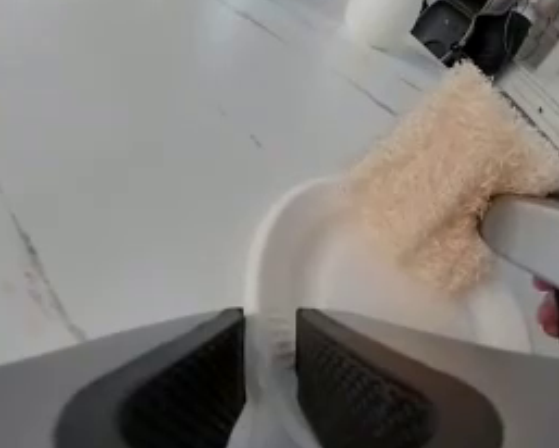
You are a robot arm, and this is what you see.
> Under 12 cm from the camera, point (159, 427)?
yes
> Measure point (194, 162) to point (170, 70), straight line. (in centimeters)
I'd say 8.7 cm.
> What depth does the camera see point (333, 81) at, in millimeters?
About 288 mm.
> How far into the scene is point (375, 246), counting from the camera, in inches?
Roughly 6.6 in.
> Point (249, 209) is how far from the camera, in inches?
6.2 in or so.
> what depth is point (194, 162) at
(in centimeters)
16.1 cm or so.
